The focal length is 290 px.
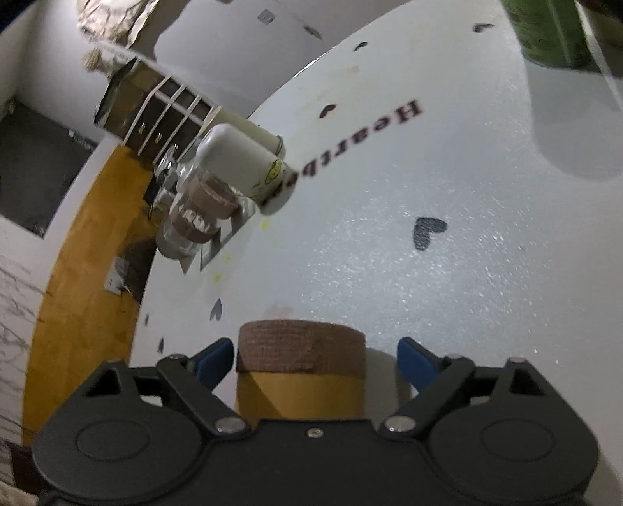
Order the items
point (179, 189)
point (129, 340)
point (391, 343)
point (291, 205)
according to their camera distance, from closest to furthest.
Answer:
point (391, 343) → point (291, 205) → point (179, 189) → point (129, 340)

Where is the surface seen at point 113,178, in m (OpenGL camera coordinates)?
(-1.055, 0.473, -1.165)

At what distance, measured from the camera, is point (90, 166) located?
107.3 centimetres

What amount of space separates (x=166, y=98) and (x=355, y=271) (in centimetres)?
114.8

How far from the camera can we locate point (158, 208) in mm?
1226

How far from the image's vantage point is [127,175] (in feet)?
4.054

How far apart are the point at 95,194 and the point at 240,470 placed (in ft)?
5.063

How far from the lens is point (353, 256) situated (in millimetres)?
213

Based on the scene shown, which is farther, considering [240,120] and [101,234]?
[101,234]

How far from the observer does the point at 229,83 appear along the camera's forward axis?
1023 mm

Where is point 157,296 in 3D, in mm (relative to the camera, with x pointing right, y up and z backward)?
(-335, -55, -539)

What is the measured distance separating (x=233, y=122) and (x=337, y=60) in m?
0.226

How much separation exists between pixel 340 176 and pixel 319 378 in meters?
0.193

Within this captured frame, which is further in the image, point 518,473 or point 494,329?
point 494,329

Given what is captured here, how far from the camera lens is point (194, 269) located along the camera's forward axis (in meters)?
0.432

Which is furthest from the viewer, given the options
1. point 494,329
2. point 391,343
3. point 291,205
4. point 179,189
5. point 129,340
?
point 129,340

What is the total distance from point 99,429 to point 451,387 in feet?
0.294

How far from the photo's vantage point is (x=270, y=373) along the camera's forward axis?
12.6 cm

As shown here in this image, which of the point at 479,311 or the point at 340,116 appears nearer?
the point at 479,311

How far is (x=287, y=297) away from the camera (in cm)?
24.5

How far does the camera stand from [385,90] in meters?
0.269

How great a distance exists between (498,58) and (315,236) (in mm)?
251

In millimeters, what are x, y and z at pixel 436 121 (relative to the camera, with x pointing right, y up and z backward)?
(98, 124, -203)
